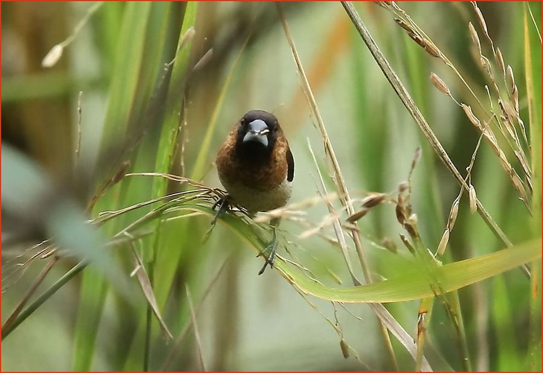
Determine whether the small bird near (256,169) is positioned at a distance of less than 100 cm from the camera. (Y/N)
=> Y
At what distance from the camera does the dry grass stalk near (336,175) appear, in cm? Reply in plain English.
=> I'd estimate 49.2 cm.
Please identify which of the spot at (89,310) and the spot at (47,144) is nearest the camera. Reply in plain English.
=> The spot at (89,310), I think.
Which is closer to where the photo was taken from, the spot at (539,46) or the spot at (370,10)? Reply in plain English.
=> That's the spot at (539,46).
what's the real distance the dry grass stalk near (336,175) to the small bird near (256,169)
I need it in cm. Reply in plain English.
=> It comes to 15.6 cm.
